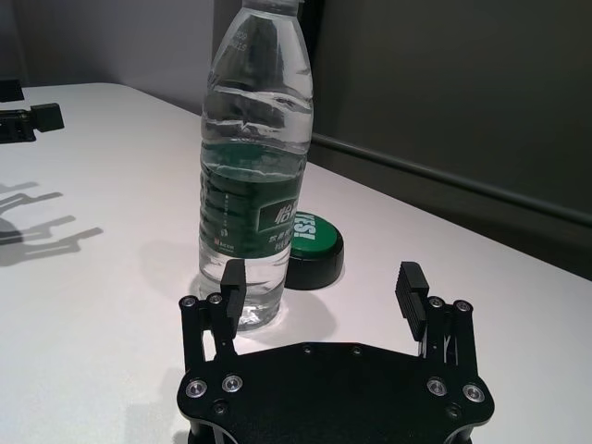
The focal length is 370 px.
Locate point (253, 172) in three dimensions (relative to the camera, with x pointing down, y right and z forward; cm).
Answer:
(-2.6, -2.1, 17.5)

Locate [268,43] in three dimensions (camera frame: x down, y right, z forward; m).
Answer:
(-0.077, -0.012, 0.153)

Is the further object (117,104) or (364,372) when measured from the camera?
(117,104)

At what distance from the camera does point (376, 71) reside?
853 mm

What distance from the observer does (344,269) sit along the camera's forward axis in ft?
1.030

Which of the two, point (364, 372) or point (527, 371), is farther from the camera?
point (527, 371)

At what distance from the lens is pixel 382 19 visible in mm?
803

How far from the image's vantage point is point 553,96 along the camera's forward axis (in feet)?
2.351

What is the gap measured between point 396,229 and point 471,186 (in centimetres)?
34.3

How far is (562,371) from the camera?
258 millimetres

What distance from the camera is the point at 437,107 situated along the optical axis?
82.3cm

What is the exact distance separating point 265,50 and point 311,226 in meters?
0.154

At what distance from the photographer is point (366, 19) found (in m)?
0.819

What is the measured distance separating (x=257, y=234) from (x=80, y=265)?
0.156 m

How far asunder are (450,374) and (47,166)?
1.404 feet

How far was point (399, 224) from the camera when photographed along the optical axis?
1.347 feet

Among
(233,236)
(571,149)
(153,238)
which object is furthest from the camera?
(571,149)

